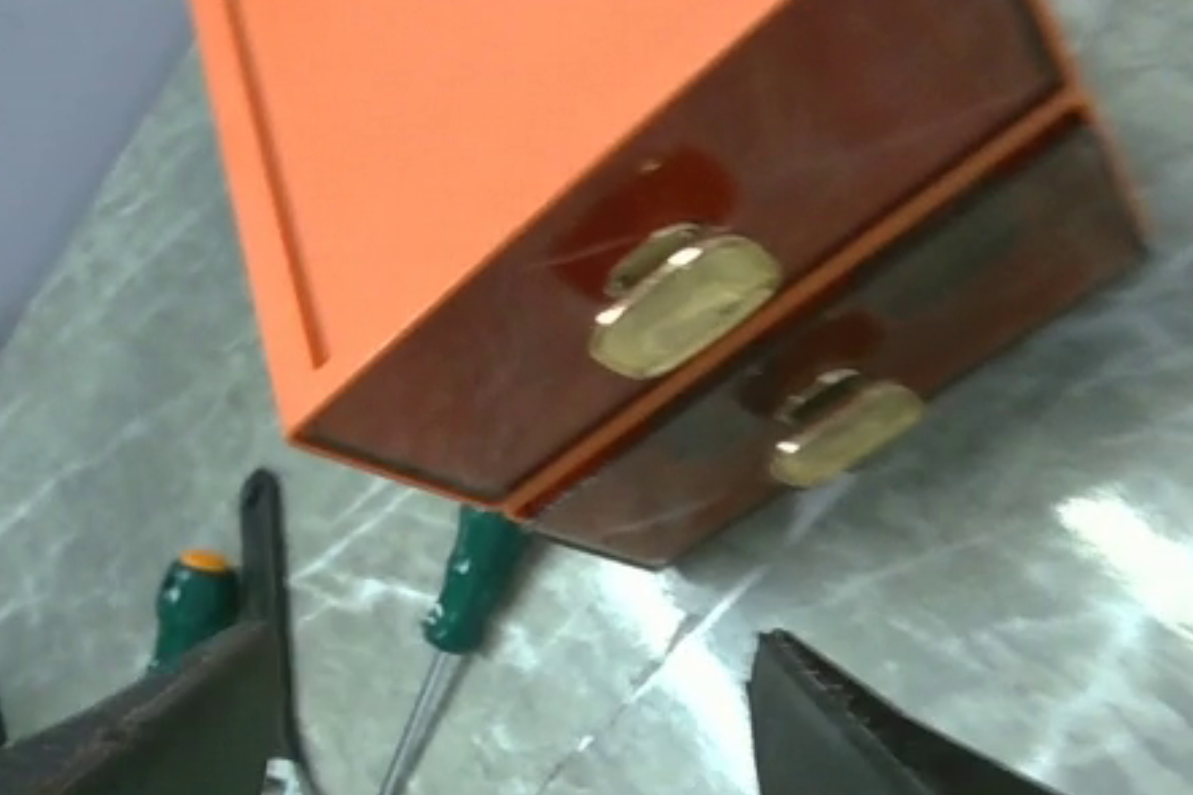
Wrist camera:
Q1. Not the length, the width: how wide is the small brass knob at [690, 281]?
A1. 2.4 centimeters

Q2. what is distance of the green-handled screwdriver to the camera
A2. 36.2 centimeters

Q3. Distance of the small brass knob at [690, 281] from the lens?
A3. 20.7 centimeters

